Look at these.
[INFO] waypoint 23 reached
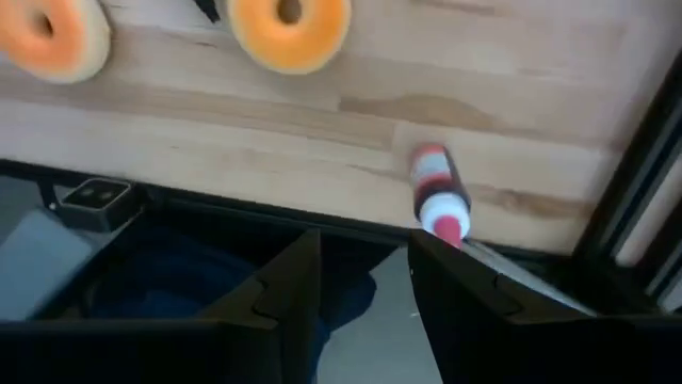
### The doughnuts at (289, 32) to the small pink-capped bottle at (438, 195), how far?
approx. 14.5 cm

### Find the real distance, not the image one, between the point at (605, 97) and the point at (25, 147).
approx. 50.4 cm

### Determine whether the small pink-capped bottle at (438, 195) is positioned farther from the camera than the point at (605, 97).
no

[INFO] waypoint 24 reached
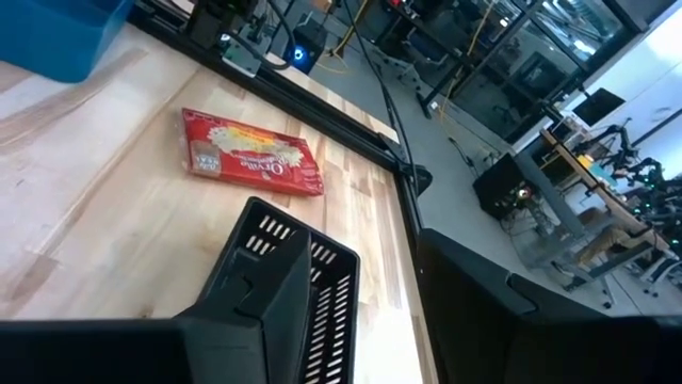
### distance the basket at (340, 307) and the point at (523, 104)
approx. 481.5 cm

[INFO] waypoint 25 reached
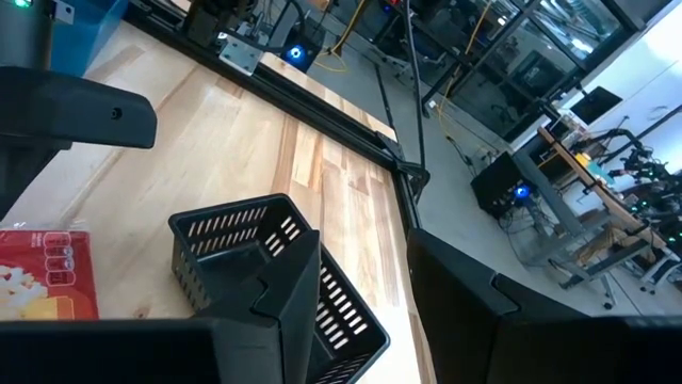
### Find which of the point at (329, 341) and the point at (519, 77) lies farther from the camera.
the point at (519, 77)

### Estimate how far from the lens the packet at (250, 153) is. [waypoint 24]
approx. 39.5 cm

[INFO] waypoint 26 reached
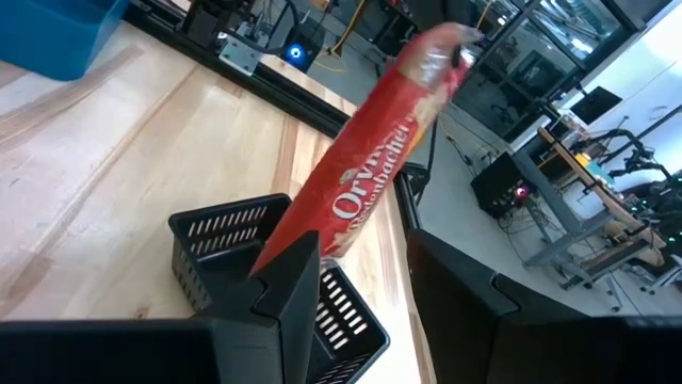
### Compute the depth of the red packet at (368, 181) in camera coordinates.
approx. 14.8 cm

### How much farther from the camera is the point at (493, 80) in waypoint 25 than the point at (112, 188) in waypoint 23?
396.3 cm

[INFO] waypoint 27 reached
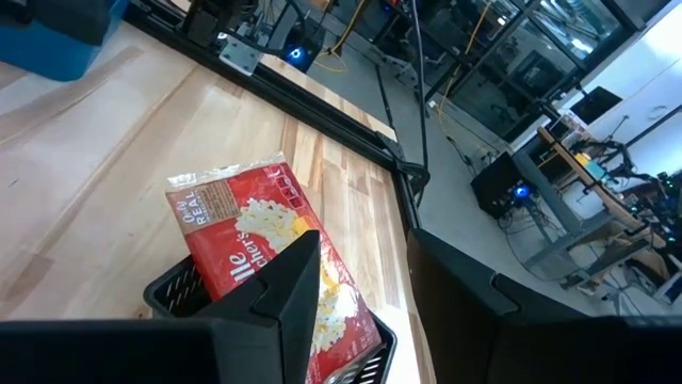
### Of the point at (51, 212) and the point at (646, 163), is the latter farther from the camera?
yes

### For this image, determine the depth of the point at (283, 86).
approx. 55.8 cm

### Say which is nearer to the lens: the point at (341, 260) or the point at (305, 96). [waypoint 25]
the point at (341, 260)

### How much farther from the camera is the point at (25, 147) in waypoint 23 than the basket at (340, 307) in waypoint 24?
4.7 cm

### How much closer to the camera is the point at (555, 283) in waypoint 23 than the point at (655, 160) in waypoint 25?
280.8 cm

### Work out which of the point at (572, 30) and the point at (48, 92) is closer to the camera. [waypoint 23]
the point at (572, 30)

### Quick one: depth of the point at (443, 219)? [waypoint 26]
approx. 273.5 cm

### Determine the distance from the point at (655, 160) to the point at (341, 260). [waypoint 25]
approx. 396.9 cm

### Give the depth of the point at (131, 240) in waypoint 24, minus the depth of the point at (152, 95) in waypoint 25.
-12.4 cm

